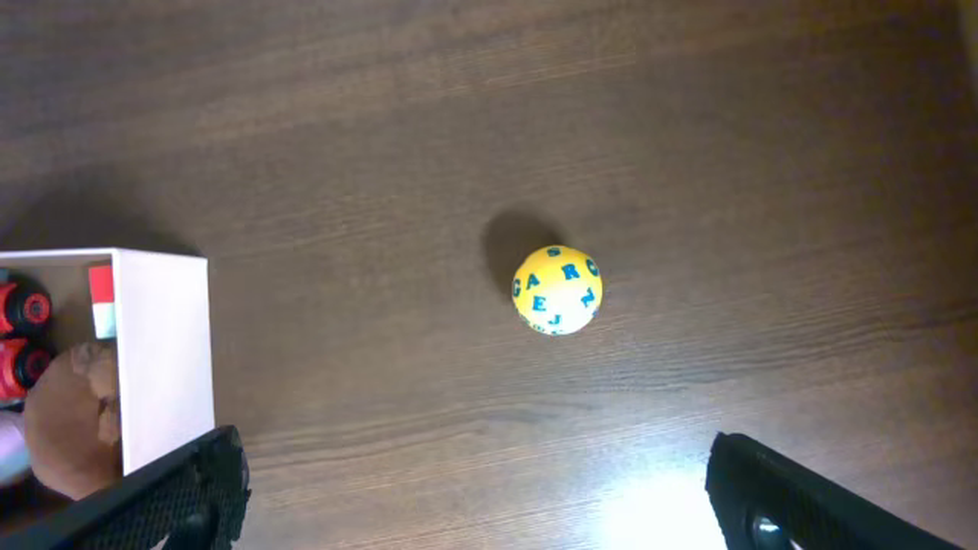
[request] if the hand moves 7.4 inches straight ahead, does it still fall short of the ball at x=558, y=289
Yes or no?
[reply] yes
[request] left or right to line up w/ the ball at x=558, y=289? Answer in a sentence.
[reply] Horizontally, the ball at x=558, y=289 is offset from the gripper to the right.
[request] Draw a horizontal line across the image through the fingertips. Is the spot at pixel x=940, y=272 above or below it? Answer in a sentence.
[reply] In the image, the spot at pixel x=940, y=272 is above the fingertips.
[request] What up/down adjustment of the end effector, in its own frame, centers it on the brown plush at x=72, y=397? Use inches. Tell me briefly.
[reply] It's 5.5 inches down.
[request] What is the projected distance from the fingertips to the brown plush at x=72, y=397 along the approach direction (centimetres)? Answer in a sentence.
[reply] To be level with the brown plush at x=72, y=397, the gripper must still advance 18.7 centimetres.
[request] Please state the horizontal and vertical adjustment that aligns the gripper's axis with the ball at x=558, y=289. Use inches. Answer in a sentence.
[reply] It's 1.9 inches to the right and 3.2 inches down in the gripper's frame.
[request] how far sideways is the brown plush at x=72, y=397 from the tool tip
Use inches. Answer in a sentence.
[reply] In the left-right direction, the brown plush at x=72, y=397 is displaced from the claw by 10.8 inches to the left.
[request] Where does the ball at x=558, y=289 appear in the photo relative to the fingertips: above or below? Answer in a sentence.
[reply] In the photo, the ball at x=558, y=289 is above the fingertips.
